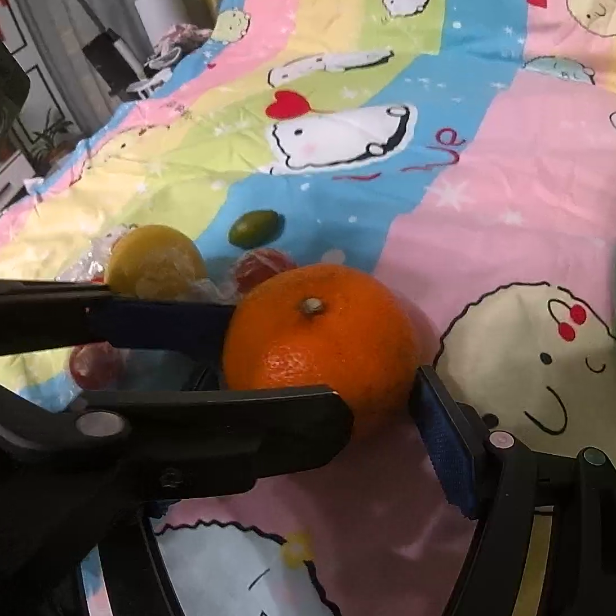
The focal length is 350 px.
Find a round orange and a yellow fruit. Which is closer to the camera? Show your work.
Round orange: pixel (316, 325), depth: about 9.7 cm
Yellow fruit: pixel (156, 264), depth: about 14.5 cm
Compare the depths: 9.7 < 14.5
Closer: round orange
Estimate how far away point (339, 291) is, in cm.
10.5
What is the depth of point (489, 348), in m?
0.118
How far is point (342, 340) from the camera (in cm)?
9.5
